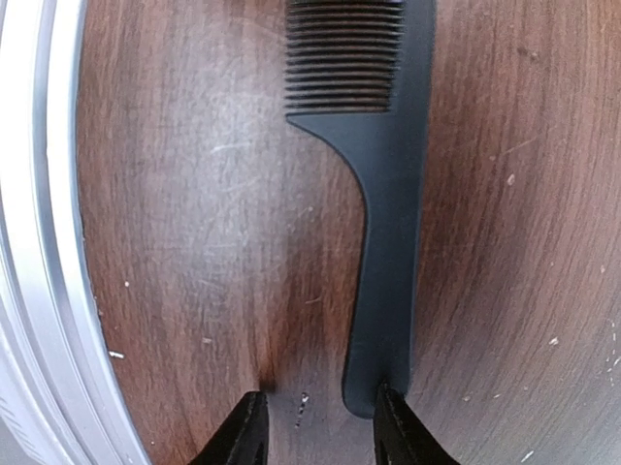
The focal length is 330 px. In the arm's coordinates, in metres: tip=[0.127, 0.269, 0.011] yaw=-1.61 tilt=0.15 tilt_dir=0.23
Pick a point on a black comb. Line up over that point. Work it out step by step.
Black comb: at (359, 53)
Going straight down, the gripper lands at: (321, 397)
Error right in the image ≈ 0.010 m
Error up in the image ≈ 0.097 m
Image right, in the arm's axes = (cos(yaw), sin(yaw)) = (cos(-1.61), sin(-1.61)) = (-0.039, -0.999)
Image up, in the arm's axes = (-sin(yaw), cos(yaw)) = (0.999, -0.039)
Move = error right · image right + error up · image up = 0.010 · (-0.039, -0.999) + 0.097 · (0.999, -0.039) = (0.097, -0.014) m
Goal = tip + move = (0.127, 0.269) + (0.097, -0.014) = (0.224, 0.255) m
Length of the move = √(0.097² + (-0.014)²) = 0.098 m
Lined up before the move (within 0.02 m)? 0.098 ≥ 0.02, so no
